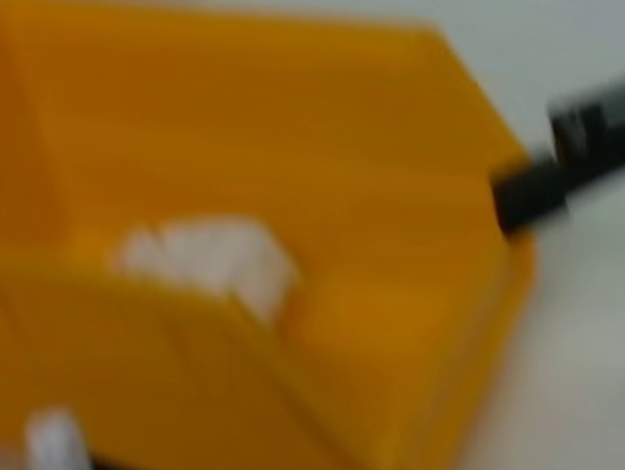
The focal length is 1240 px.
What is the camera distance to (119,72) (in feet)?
1.533

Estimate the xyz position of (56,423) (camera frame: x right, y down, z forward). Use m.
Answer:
(-0.058, 0.043, 0.286)

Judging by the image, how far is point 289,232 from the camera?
0.481 m

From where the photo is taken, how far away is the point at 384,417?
0.431 metres

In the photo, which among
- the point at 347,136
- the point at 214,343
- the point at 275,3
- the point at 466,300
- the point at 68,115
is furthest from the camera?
the point at 275,3

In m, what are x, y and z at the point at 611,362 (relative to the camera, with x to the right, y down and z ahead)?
(0.104, 0.044, 0.437)

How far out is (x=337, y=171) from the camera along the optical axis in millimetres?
450

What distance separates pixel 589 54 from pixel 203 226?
236 millimetres

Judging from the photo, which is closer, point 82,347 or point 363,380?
point 82,347

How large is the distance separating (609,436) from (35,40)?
0.255m

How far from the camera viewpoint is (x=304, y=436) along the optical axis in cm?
34.2

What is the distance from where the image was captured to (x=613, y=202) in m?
0.502

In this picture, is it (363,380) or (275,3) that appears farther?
(275,3)

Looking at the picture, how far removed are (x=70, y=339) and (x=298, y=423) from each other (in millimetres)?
75

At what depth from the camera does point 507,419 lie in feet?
1.394

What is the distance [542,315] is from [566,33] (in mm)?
198

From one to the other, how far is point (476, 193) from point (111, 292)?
145 millimetres

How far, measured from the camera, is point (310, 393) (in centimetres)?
32.7

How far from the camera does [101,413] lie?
15.54 inches

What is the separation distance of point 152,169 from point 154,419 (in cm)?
13.8

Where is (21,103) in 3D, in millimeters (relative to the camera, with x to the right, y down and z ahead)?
(-114, -52, 491)

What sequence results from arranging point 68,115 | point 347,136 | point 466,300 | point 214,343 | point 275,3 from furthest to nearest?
point 275,3 → point 68,115 → point 347,136 → point 466,300 → point 214,343

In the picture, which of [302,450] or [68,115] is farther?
[68,115]
